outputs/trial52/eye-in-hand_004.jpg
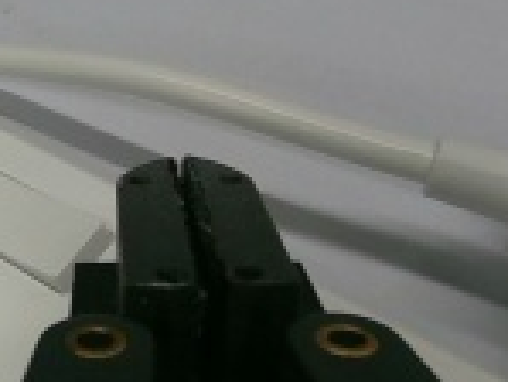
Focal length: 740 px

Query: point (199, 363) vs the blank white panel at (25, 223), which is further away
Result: blank white panel at (25, 223)
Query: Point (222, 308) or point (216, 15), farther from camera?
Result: point (216, 15)
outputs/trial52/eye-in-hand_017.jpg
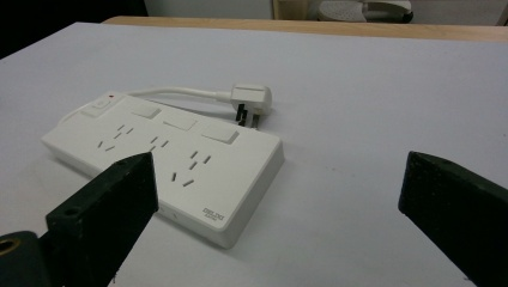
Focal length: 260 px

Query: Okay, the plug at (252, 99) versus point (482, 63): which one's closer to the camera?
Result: plug at (252, 99)
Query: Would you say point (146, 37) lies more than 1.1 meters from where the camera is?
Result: No.
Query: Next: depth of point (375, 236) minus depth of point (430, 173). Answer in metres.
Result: 0.082
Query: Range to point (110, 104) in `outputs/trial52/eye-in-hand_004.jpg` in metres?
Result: 0.175
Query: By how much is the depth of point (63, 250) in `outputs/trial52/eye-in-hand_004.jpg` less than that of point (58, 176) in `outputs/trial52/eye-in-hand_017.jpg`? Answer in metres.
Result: 0.120
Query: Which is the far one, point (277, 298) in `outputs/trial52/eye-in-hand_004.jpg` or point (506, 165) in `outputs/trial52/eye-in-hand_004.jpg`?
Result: point (506, 165) in `outputs/trial52/eye-in-hand_004.jpg`
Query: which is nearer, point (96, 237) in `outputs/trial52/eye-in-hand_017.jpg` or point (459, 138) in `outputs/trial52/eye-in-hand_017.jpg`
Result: point (96, 237) in `outputs/trial52/eye-in-hand_017.jpg`
